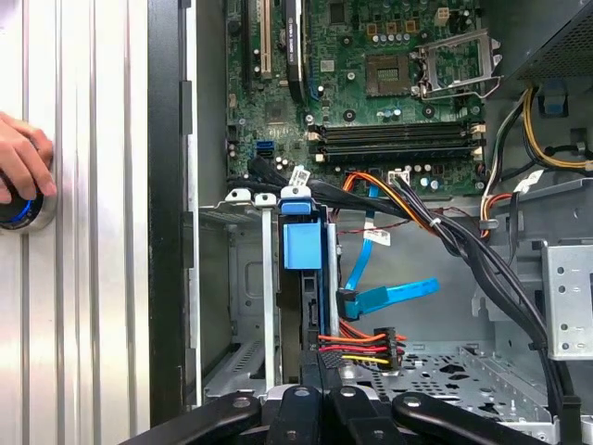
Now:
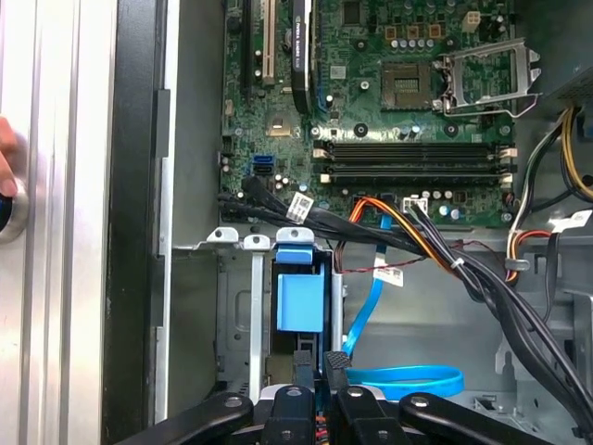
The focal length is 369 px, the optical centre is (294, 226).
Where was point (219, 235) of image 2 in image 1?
[234, 195]
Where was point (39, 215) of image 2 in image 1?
[66, 202]
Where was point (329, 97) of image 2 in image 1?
[320, 88]
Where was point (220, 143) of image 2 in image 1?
[226, 132]
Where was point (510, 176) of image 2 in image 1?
[479, 148]
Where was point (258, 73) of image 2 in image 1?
[257, 69]
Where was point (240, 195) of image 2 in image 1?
[246, 176]
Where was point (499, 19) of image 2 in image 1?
[466, 13]
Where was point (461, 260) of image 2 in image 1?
[438, 220]
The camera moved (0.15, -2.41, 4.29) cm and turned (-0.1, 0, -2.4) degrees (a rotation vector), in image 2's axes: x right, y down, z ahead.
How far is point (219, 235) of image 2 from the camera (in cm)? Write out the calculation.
Match in image 1: (234, 195)
Lens distortion: small
Without the rotation = (234, 195) rotated by (0.1, 0, 2.4) degrees = (235, 192)
Parallax in y = 192 - 235 = -43 px
Pixels from centre = 192 - 226 = -34 px
Depth = (focal length · move down - pixels from centre · move ahead) / parallax = (369 · (-2.41) - (-34) · 4.29) / (-43) = (-889.29 - (-145.86)) / (-43) = -743.43 / (-43) = 17.3 cm
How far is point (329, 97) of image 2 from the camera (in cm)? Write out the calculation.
Match in image 1: (320, 88)
Lens distortion: small
Without the rotation = (320, 88) rotated by (0.1, 0, 2.4) degrees = (326, 88)
Parallax in y = 88 - 97 = -9 px, too small to triangulate
Depth by eye ≈ 30.4 cm
